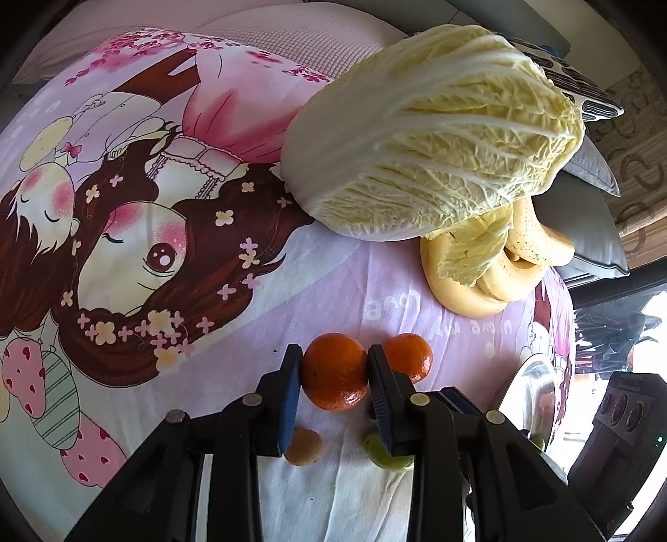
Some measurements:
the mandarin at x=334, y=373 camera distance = 11.0 centimeters
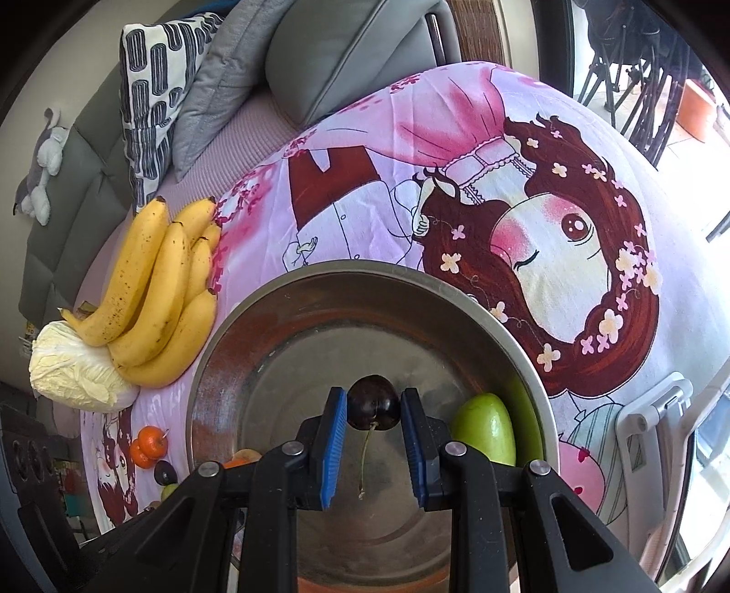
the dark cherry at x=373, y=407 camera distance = 12.5 centimeters
